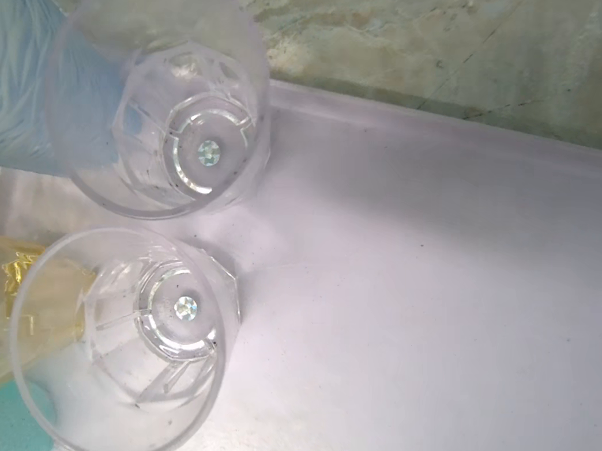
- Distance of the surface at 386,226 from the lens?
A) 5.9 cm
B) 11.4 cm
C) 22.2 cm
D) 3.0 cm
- C) 22.2 cm
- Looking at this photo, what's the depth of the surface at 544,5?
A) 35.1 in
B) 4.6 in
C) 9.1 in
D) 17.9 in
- C) 9.1 in
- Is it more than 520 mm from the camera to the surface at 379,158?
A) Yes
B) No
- B) No
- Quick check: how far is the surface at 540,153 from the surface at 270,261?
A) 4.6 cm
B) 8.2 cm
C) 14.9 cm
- C) 14.9 cm
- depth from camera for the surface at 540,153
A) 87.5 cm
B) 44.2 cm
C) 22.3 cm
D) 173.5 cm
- C) 22.3 cm
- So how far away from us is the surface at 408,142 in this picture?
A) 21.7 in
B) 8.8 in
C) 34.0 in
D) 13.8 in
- B) 8.8 in
